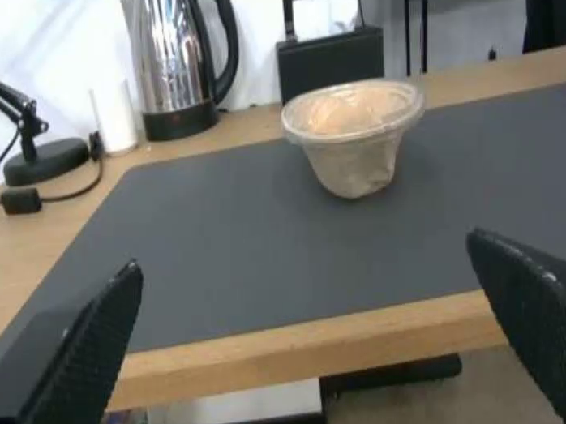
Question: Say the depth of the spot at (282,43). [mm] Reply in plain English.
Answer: Judging by eye, the spot at (282,43) is 805 mm from the camera.

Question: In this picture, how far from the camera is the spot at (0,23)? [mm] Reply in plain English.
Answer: The camera sees the spot at (0,23) at a depth of 828 mm.

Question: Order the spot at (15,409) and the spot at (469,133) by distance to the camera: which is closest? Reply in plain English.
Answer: Between the spot at (469,133) and the spot at (15,409), the nearer to the camera turns out to be the spot at (15,409).

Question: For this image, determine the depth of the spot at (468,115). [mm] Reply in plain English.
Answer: The camera depth at the spot at (468,115) is 574 mm.

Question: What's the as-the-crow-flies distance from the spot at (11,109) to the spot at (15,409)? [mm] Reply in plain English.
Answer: The segment joining the spot at (11,109) and the spot at (15,409) has a length of 771 mm.

